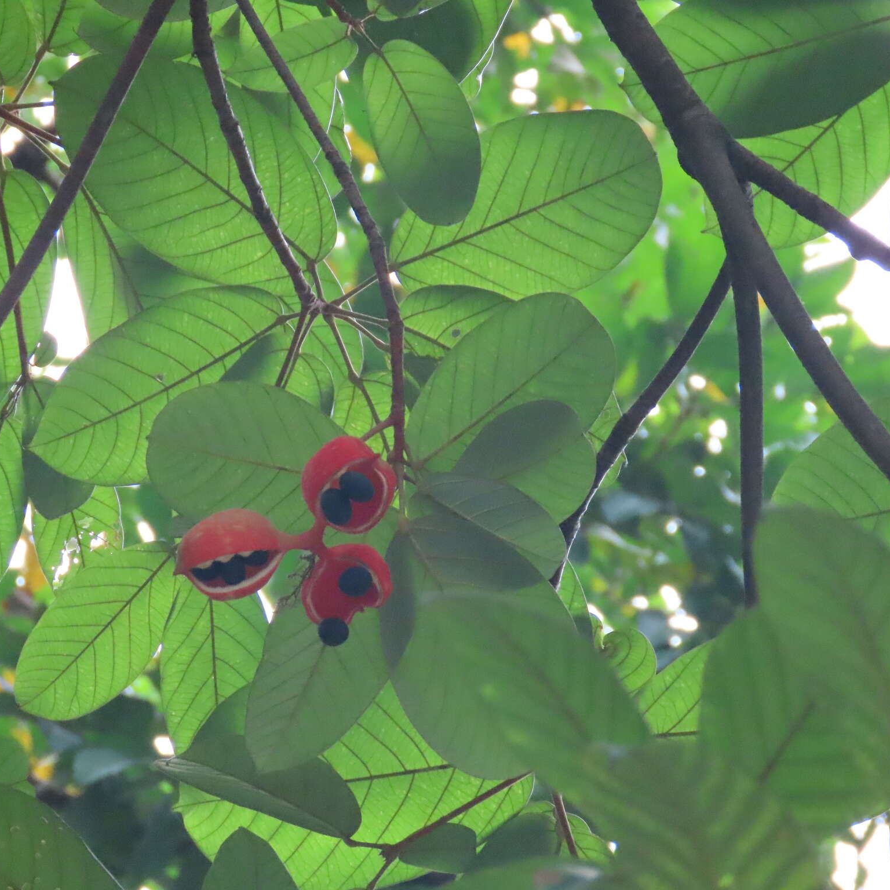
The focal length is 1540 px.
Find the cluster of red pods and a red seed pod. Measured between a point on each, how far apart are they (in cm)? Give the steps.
Cluster of red pods: at (335, 569), depth: about 65.6 cm
Red seed pod: at (230, 553), depth: about 63.5 cm
Offset in the image plane: about 4.3 cm
Depth offset = 65.6 - 63.5 = 2.1 cm
Straight-line distance = sqrt(offset in the image plane^2 + depth offset^2) = sqrt(4.3^2 + 2.1^2) = 4.8 cm
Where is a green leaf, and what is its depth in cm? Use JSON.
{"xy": [194, 176], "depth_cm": 80.4}
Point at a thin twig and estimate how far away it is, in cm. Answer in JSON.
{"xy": [748, 415], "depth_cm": 78.9}
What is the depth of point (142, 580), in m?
0.873
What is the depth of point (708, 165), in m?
0.710
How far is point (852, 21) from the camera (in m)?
0.752
